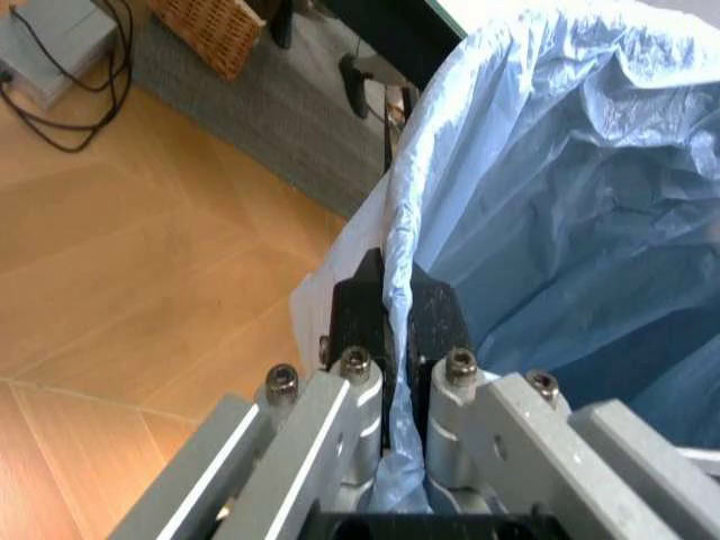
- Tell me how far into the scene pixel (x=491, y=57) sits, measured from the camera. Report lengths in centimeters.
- 12.8 centimeters
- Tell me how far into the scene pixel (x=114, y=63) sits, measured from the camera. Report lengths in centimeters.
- 92.4 centimeters
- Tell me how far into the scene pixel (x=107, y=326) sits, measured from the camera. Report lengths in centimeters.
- 72.6 centimeters
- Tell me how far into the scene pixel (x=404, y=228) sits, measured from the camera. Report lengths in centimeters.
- 10.7 centimeters
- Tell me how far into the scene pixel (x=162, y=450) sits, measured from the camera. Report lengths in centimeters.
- 70.5 centimeters
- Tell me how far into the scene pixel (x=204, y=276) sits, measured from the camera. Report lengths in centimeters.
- 87.8 centimeters
